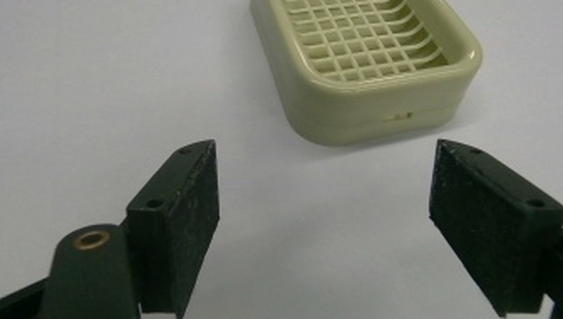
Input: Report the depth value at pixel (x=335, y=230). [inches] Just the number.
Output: 5.5
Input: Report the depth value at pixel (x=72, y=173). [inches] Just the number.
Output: 5.9
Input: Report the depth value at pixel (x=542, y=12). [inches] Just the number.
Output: 8.8
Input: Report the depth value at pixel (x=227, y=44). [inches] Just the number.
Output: 7.7
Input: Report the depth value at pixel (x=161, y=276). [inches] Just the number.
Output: 2.8
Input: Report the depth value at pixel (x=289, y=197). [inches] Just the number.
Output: 5.8
